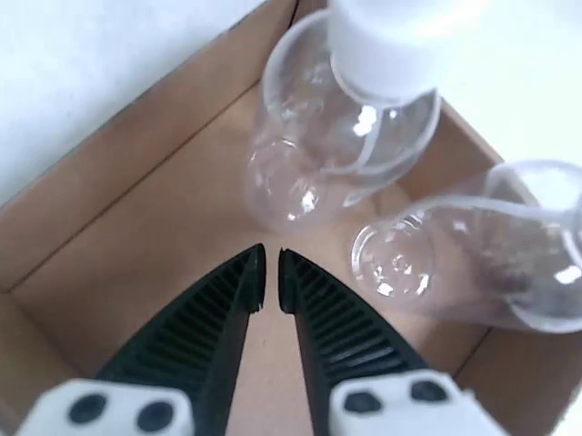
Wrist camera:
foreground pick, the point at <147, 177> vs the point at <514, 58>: The point at <147, 177>.
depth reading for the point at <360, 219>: 19.9 centimeters.
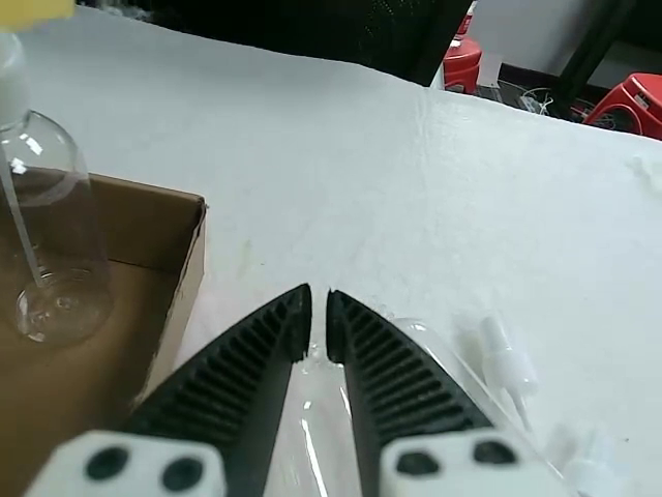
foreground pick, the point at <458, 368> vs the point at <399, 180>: The point at <458, 368>.
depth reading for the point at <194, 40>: 42.6 centimeters.
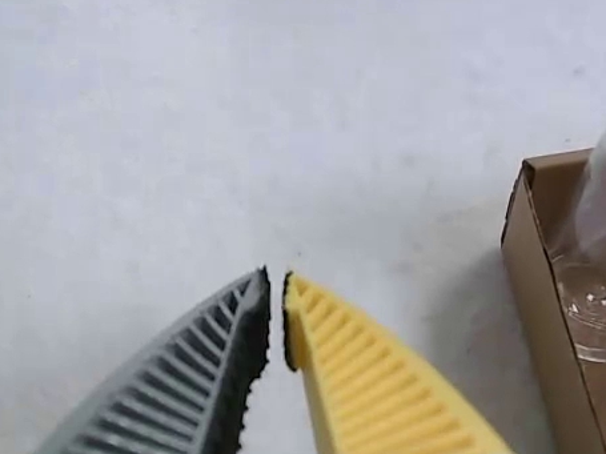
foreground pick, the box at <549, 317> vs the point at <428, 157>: The box at <549, 317>.
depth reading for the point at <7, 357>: 24.1 centimeters.
